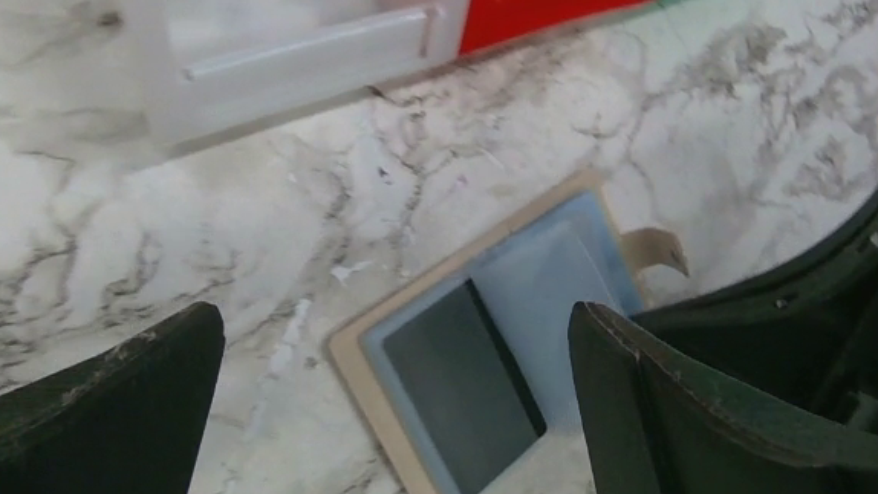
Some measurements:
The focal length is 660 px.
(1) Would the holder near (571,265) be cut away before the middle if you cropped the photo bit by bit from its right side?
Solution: yes
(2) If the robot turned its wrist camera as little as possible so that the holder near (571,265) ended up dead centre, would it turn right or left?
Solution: right
